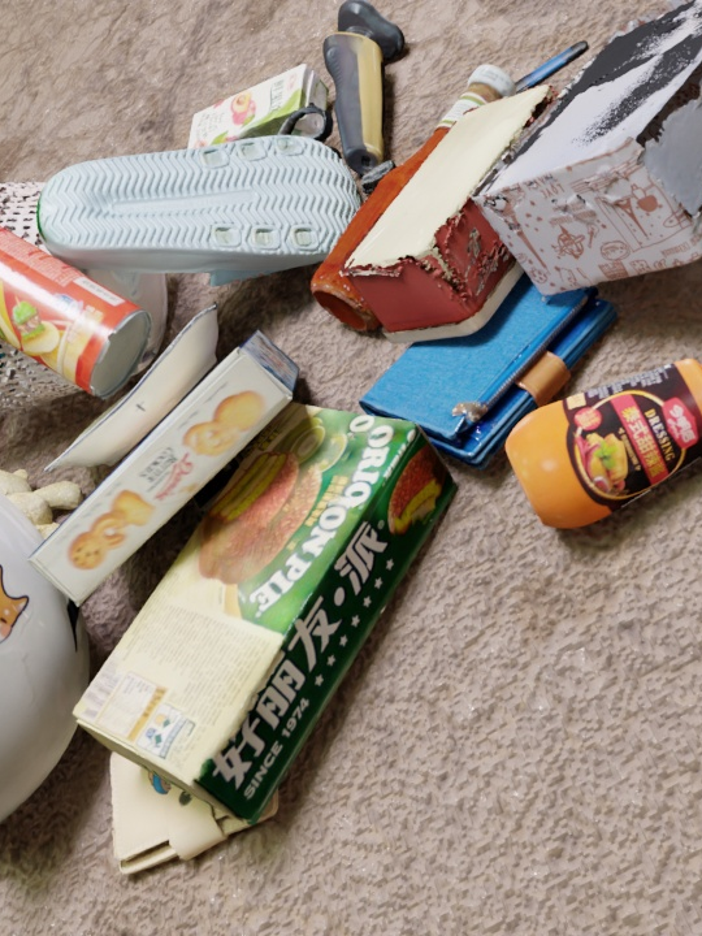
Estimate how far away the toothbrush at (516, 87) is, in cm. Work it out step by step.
Edge pixels: (359, 180), (578, 41)
Physical size across the line of sight ≈ 19.0 cm
Apparent size = sqrt((578 - 359)^2 + (180 - 41)^2) = 259 px
Focal length ≈ 1190 px
Depth = focal length * physical size / apparent size = 1190 * 19.0 / 259 = 87.3 cm
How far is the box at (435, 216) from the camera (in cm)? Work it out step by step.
Edge pixels: (551, 92), (376, 318)
Physical size across the line of sight ≈ 17.8 cm
Apparent size = sqrt((551 - 376)^2 + (318 - 92)^2) = 286 px
Depth = focal length * physical size / apparent size = 1190 * 17.8 / 286 = 74.1 cm
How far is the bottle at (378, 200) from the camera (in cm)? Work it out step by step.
Edge pixels: (485, 63), (337, 319)
Physical size across the line of sight ≈ 20.5 cm
Apparent size = sqrt((485 - 337)^2 + (319 - 63)^2) = 296 px
Depth = focal length * physical size / apparent size = 1190 * 20.5 / 296 = 82.4 cm
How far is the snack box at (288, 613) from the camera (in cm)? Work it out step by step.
Edge pixels: (387, 417), (166, 781)
Physical size across the line of sight ≈ 24.7 cm
Apparent size = sqrt((387 - 166)^2 + (781 - 417)^2) = 426 px
Depth = focal length * physical size / apparent size = 1190 * 24.7 / 426 = 69.0 cm
